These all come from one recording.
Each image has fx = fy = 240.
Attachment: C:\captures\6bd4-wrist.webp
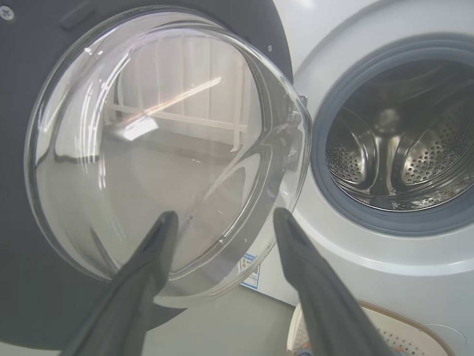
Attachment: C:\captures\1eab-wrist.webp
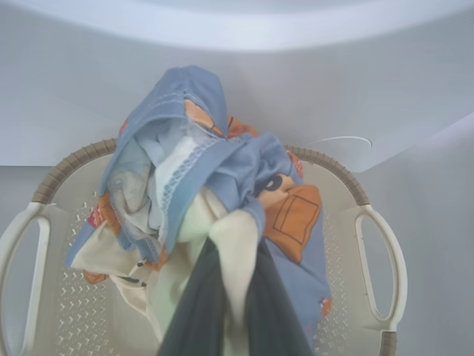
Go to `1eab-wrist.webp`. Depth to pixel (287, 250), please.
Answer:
9.1 cm.
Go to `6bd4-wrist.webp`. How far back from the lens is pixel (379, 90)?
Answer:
68.4 cm.
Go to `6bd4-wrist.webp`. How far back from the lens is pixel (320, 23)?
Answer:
38.5 cm.
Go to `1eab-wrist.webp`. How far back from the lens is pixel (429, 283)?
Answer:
36.6 cm.
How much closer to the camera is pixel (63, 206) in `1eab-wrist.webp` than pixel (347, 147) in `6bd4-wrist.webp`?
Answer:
58.3 cm.
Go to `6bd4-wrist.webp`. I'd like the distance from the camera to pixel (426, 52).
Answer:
35.9 cm.
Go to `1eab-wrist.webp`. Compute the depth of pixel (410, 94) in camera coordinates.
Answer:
20.8 cm.
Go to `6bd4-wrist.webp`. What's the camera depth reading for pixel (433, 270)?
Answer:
44.5 cm.
